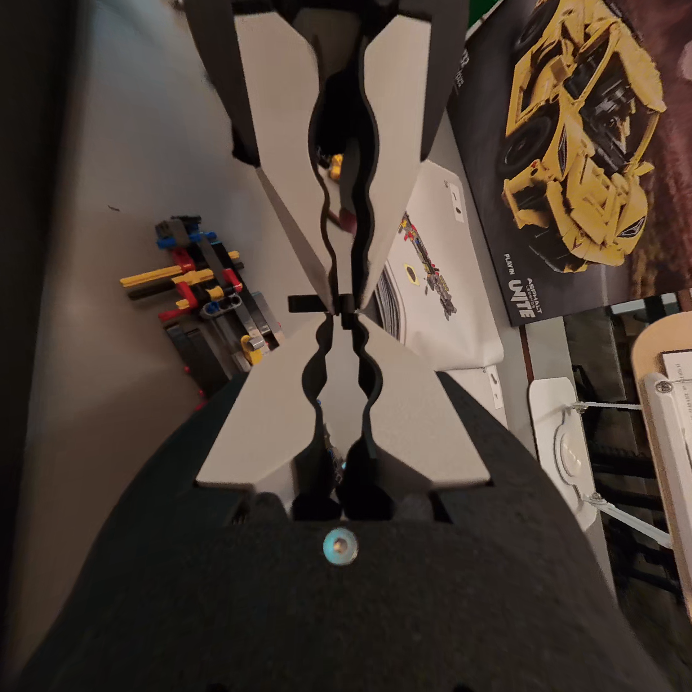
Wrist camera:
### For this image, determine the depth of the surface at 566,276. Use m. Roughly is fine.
In camera coordinates, the surface at 566,276 has a depth of 0.36 meters.

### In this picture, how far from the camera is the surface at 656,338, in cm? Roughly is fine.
From the viewpoint of this photo, the surface at 656,338 is 31 centimeters away.

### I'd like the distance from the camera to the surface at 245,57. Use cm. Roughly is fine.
The z-distance from the camera to the surface at 245,57 is 9 centimeters.

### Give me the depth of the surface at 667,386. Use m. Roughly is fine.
From where the picture was taken, the surface at 667,386 is about 0.29 meters away.

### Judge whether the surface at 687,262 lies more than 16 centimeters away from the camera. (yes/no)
yes

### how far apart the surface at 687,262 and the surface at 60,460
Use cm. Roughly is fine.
The distance from the surface at 687,262 to the surface at 60,460 is 51 centimeters.

